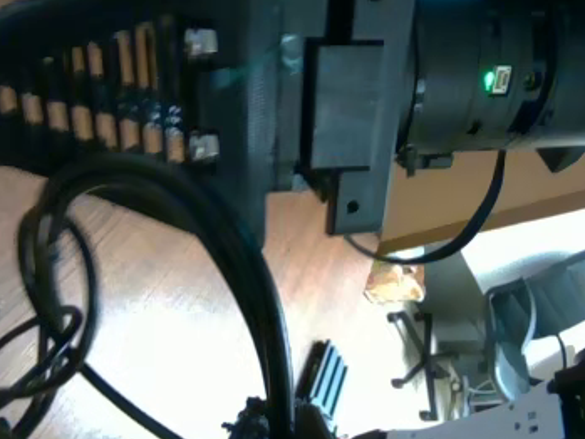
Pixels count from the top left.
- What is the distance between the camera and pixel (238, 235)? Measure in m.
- ~0.094 metres.
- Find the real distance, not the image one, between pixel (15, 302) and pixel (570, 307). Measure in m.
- ~2.385 metres.
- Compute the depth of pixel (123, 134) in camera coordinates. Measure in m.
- ~0.116 metres.
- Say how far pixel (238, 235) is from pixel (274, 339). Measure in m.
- ~0.019 metres.
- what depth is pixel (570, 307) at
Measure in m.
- ~2.319 metres.
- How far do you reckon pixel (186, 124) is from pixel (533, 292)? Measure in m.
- ~2.537 metres.
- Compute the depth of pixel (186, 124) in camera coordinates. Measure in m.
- ~0.114 metres.
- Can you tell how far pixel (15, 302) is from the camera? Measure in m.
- ~0.425 metres.
